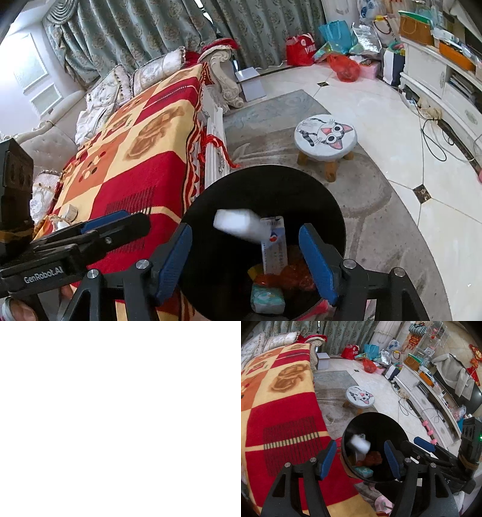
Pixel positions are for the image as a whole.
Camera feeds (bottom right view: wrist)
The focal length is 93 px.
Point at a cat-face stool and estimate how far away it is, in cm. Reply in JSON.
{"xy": [360, 396], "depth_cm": 79.0}
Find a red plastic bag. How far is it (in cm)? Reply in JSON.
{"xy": [373, 457], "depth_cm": 35.4}
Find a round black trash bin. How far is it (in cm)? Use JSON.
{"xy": [375, 419], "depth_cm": 29.6}
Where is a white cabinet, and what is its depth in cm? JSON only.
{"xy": [421, 387], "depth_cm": 117.8}
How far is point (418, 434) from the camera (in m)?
1.045
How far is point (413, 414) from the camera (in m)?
1.252
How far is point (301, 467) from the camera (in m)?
0.064
